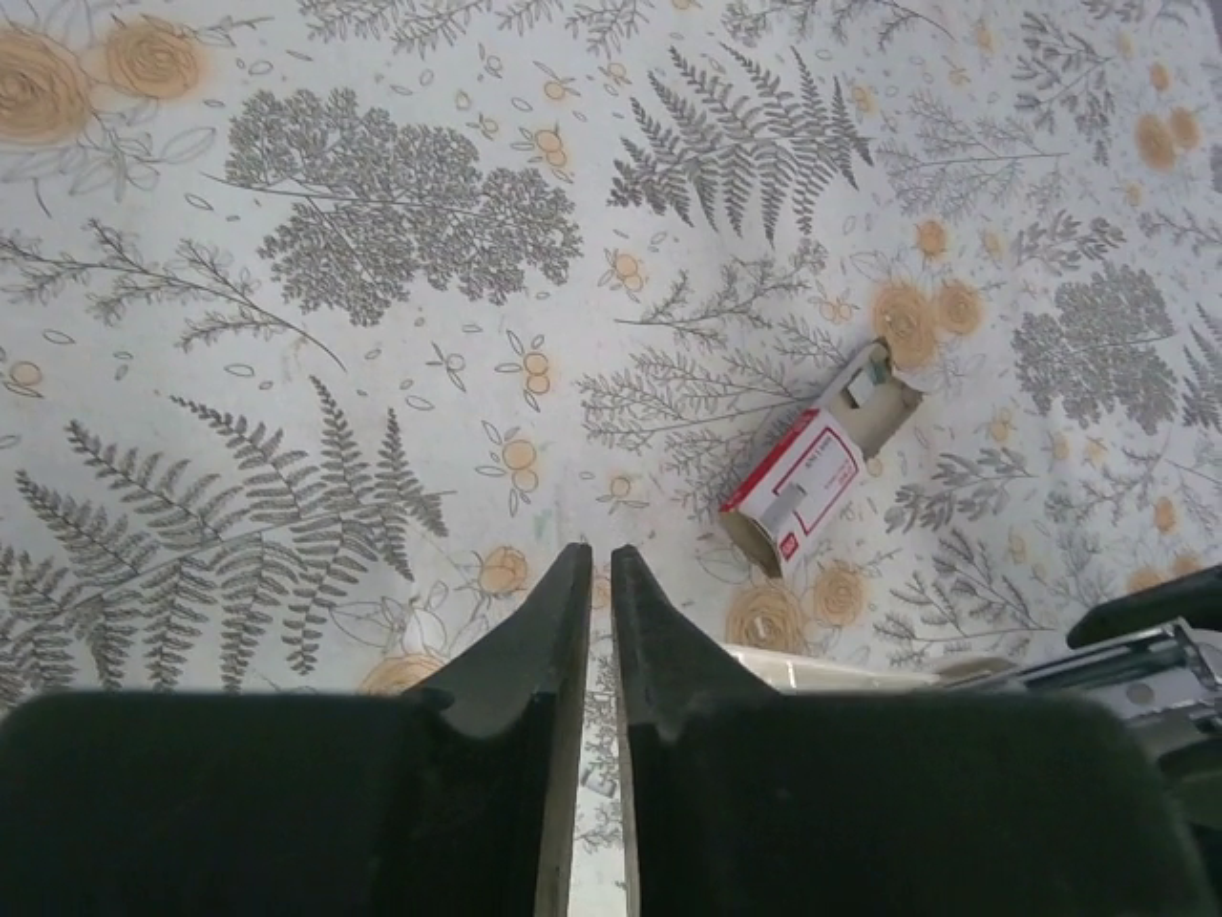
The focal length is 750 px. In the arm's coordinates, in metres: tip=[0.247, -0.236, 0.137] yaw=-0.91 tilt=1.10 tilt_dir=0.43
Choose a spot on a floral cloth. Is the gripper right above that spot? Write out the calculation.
Floral cloth: pixel (401, 297)
Spot straight below the gripper: (453, 575)
Gap right in the image ~ -0.023 m
Gap up in the image ~ 0.100 m
Image right, in the arm's axes = (cos(yaw), sin(yaw)) = (cos(-0.91), sin(-0.91)) = (0.614, -0.790)
Image up, in the arm's axes = (-sin(yaw), cos(yaw)) = (0.790, 0.614)
Move = gap right * image right + gap up * image up = -0.023 * (0.614, -0.790) + 0.100 * (0.790, 0.614) = (0.065, 0.080) m
New position = tip + move = (0.247, -0.236) + (0.065, 0.080) = (0.312, -0.156) m
Length of the move = sqrt(0.065**2 + 0.080**2) = 0.103 m
Lined up (within 0.02 m)? 0.103 >= 0.02, so no
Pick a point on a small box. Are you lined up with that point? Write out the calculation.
Small box: pixel (774, 516)
Spot straight below the gripper: (453, 575)
Gap right in the image ~ 0.123 m
Gap up in the image ~ 0.025 m
Image right, in the arm's axes = (cos(yaw), sin(yaw)) = (cos(-0.91), sin(-0.91)) = (0.614, -0.790)
Image up, in the arm's axes = (-sin(yaw), cos(yaw)) = (0.790, 0.614)
Move = gap right * image right + gap up * image up = 0.123 * (0.614, -0.790) + 0.025 * (0.790, 0.614) = (0.095, -0.082) m
New position = tip + move = (0.247, -0.236) + (0.095, -0.082) = (0.342, -0.318) m
Length of the move = sqrt(0.095**2 + (-0.082)**2) = 0.125 m
Lined up (within 0.02 m)? 0.125 >= 0.02, so no
